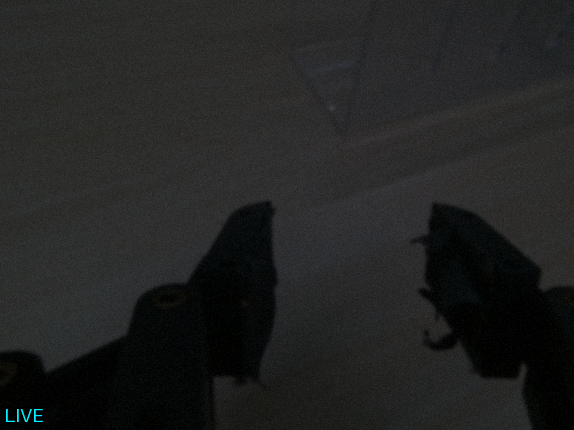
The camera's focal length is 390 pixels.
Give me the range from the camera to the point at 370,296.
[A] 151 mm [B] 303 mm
[A] 151 mm
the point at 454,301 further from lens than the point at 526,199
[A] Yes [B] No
[B] No
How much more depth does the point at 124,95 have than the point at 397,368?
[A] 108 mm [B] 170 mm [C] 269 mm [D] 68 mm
[D] 68 mm
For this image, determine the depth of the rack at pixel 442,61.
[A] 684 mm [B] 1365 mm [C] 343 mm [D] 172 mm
[D] 172 mm
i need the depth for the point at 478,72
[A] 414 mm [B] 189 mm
[B] 189 mm
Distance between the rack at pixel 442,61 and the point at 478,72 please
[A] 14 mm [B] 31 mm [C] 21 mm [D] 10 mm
[B] 31 mm
